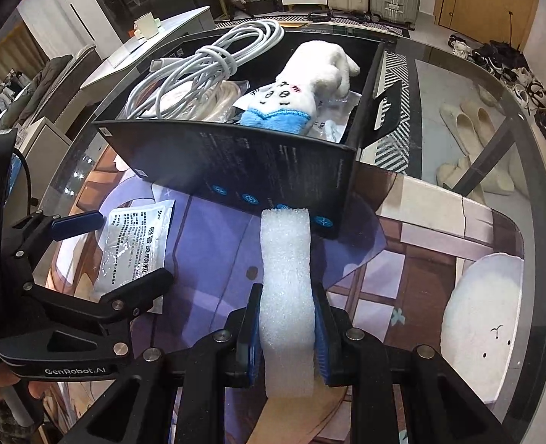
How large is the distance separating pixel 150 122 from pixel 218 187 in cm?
5.4

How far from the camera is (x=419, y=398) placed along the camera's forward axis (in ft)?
0.141

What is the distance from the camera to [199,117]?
0.440 ft

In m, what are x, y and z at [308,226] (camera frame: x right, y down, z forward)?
(0.016, 0.002, 0.106)

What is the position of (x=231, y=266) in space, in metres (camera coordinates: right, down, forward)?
(-0.025, 0.026, 0.137)

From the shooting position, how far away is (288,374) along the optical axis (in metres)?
0.091

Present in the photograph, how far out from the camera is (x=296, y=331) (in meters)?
0.087

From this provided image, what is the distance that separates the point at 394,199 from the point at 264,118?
94mm

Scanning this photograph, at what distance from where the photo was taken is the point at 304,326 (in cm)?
8.7

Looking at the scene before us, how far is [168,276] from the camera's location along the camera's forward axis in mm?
132

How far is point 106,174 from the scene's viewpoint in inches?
7.86

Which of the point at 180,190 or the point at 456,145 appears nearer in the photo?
the point at 180,190

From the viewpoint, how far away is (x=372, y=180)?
14.2cm

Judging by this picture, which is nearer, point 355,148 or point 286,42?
point 355,148

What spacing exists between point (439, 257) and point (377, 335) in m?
0.060

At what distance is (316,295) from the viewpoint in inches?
3.84

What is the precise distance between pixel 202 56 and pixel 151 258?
0.135 m

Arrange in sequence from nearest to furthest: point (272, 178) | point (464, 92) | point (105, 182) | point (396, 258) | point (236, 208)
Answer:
1. point (272, 178)
2. point (396, 258)
3. point (236, 208)
4. point (105, 182)
5. point (464, 92)

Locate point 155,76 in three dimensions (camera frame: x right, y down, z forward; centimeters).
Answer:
(-6.8, -8.3, 10.3)

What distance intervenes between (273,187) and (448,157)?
0.757m

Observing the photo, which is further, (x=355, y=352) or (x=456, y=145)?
(x=456, y=145)

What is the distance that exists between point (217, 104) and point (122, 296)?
0.129 metres

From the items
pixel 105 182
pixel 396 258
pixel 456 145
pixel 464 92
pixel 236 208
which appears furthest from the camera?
pixel 464 92
